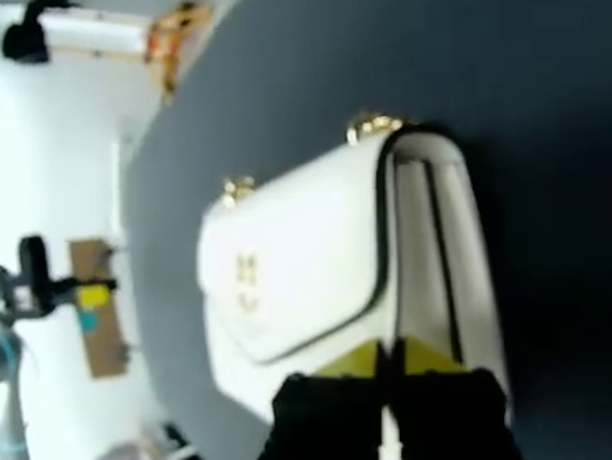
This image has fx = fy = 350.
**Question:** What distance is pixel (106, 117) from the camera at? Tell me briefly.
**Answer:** Pixel (106, 117) lies at roughly 2400 mm from the camera.

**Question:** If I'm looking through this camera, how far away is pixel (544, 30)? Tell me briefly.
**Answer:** Pixel (544, 30) is at a depth of 105 mm.

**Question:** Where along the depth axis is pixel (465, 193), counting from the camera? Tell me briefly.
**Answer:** Looking through the camera, pixel (465, 193) is about 132 mm away.

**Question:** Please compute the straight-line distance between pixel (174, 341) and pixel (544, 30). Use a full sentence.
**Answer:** In the real scene, pixel (174, 341) and pixel (544, 30) are separated by 647 mm, point to point.

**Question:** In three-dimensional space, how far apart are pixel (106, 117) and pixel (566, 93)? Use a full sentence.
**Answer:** The segment joining pixel (106, 117) and pixel (566, 93) has a length of 2979 mm.

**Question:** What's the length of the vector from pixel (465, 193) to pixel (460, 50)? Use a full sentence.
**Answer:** The actual distance between pixel (465, 193) and pixel (460, 50) is close to 72 mm.

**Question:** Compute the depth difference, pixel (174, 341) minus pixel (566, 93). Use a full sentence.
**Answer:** Seen from the camera, pixel (174, 341) lies further off than pixel (566, 93) by about 479 mm.

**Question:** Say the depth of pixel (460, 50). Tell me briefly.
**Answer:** The depth at pixel (460, 50) is 140 mm.

